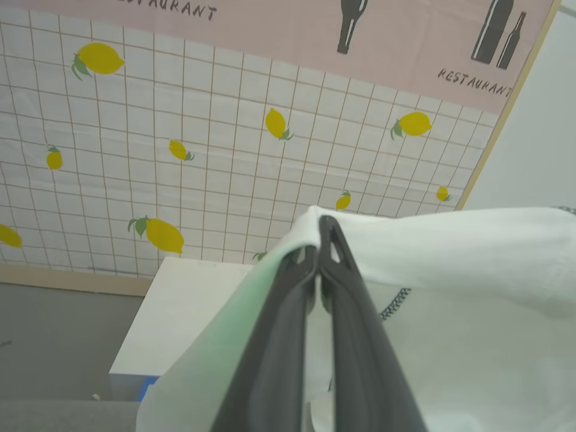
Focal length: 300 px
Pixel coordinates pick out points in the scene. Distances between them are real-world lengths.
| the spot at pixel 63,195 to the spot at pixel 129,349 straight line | 34.9 centimeters. |
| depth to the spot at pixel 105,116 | 54.2 centimeters. |
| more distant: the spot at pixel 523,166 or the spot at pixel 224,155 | The spot at pixel 523,166. |
